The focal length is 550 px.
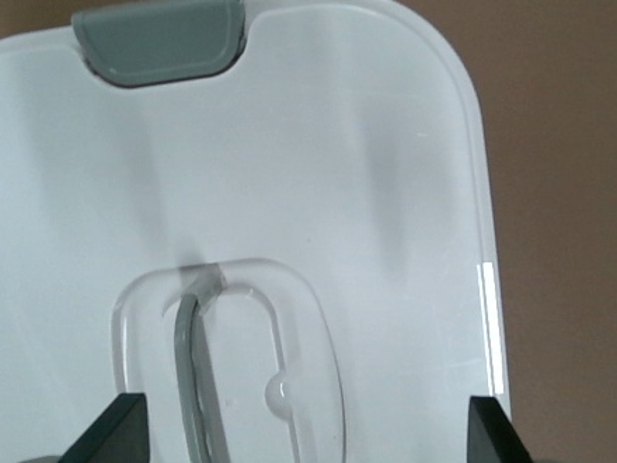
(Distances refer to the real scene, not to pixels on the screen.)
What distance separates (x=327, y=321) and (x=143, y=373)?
8.6 centimetres

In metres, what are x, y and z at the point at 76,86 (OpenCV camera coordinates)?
(-0.091, -0.057, 0.217)

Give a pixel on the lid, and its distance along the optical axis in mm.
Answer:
(354,157), 213 mm

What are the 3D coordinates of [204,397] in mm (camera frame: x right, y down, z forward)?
(-44, 71, 236)

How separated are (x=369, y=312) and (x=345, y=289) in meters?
0.014

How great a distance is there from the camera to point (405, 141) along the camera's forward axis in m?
0.209

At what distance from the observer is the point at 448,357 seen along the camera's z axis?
0.744 ft

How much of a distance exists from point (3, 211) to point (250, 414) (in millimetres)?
135

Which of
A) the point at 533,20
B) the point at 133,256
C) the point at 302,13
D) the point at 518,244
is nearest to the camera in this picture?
the point at 302,13

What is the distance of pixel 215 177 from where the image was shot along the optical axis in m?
0.220

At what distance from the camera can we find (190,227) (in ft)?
0.744

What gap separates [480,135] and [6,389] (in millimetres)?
235

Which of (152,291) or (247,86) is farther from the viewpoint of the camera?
(152,291)

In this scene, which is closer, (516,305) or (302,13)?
(302,13)

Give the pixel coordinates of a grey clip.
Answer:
(161,35)

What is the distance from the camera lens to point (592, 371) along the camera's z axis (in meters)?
0.376

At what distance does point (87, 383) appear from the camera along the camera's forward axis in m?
0.249

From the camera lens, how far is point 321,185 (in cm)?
21.7

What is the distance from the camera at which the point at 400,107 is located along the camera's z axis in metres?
0.207
